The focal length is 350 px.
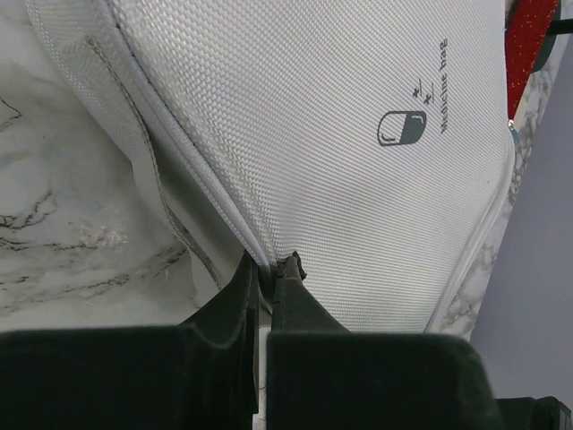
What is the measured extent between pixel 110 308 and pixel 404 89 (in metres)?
0.192

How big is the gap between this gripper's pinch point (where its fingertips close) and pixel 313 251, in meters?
0.018

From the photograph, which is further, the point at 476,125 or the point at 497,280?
the point at 497,280

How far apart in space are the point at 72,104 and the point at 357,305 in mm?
164

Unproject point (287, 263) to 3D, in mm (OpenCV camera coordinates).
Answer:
(0, 16, 127)

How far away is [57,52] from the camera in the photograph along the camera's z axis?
139 mm

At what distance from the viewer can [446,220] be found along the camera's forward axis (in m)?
0.203

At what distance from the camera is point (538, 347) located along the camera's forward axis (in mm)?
614

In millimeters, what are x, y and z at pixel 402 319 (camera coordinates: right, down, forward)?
(64, 56, 196)

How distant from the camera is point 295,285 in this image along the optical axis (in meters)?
0.104

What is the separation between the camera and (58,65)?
0.477 ft

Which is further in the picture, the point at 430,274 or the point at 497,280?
the point at 497,280

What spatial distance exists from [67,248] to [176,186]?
2.95 inches

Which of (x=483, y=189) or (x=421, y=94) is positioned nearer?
(x=421, y=94)

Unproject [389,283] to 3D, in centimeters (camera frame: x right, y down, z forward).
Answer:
(5.3, 3.4, 18.4)

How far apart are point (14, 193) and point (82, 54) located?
0.074 meters

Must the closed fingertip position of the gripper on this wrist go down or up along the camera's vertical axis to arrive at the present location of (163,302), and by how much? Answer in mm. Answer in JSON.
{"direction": "down", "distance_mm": 32}

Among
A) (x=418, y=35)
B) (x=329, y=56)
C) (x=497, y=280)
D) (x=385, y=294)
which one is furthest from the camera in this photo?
(x=497, y=280)

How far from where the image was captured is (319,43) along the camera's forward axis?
0.136 m

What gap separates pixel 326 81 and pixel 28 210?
0.144 m

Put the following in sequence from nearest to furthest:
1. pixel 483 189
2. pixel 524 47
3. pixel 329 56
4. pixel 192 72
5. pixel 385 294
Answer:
1. pixel 192 72
2. pixel 329 56
3. pixel 385 294
4. pixel 483 189
5. pixel 524 47

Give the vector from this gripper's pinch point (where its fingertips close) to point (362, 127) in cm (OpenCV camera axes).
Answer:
(3.9, -5.9, 0.7)

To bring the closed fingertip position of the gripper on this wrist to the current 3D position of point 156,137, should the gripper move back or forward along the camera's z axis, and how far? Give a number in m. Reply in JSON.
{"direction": "back", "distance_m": 0.027}

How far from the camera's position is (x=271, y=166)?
5.22 inches

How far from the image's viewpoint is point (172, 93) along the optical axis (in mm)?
106

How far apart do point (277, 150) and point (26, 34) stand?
11.4 centimetres

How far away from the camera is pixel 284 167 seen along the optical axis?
0.448ft
